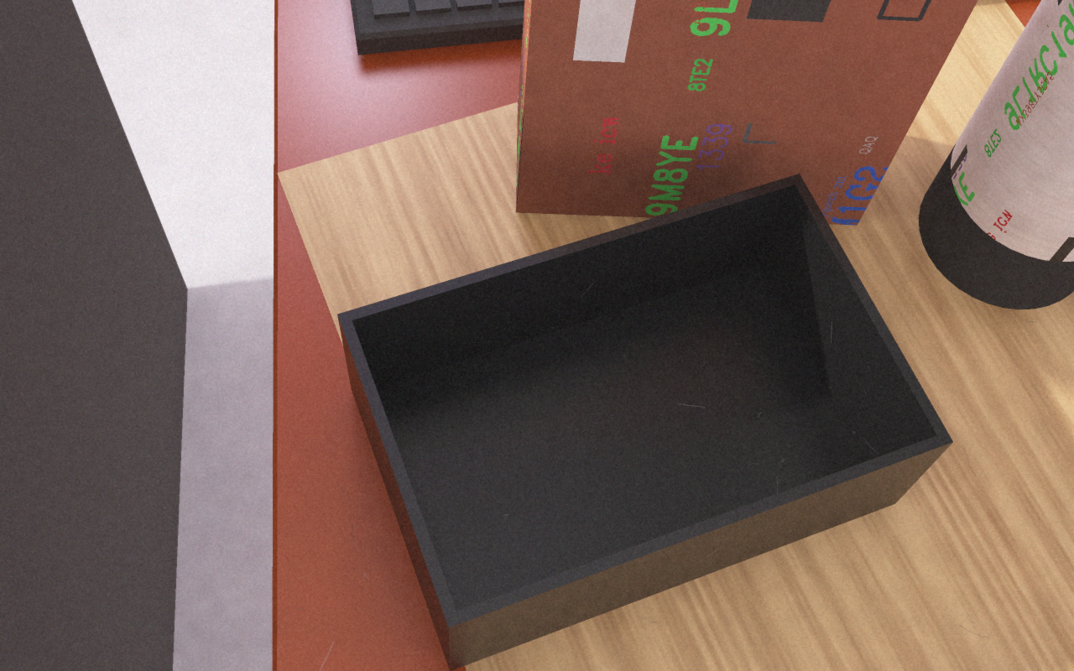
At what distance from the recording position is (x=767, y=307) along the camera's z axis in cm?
51.2

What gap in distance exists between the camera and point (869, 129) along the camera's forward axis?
0.47 metres

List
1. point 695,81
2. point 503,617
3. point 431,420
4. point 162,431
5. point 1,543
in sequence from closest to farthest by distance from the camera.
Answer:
point 503,617
point 695,81
point 431,420
point 1,543
point 162,431

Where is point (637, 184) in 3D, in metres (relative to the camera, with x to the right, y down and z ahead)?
(0.042, -0.063, 0.509)

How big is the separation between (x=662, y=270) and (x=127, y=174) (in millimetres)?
875

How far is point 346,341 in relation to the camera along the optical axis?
431 mm

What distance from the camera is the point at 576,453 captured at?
1.564 feet

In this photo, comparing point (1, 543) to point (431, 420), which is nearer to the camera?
point (431, 420)

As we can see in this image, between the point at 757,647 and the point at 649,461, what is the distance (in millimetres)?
80

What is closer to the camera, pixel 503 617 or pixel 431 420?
pixel 503 617

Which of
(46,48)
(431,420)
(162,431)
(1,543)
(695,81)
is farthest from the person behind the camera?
(162,431)

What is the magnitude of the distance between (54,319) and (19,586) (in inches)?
8.59

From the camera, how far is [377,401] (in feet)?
1.37

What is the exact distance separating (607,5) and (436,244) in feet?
0.47

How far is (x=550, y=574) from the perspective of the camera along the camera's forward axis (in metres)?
0.45

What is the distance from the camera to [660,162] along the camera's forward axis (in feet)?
1.62

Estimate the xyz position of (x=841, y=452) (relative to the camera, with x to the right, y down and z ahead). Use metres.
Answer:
(0.120, 0.046, 0.483)

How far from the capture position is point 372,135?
0.55 metres

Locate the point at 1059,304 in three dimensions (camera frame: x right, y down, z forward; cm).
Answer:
(22.3, -1.3, 52.4)

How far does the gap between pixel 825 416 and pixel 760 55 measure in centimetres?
14.7

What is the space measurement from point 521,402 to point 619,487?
0.05 meters

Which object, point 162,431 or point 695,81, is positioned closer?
point 695,81

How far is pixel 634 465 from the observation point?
0.48m
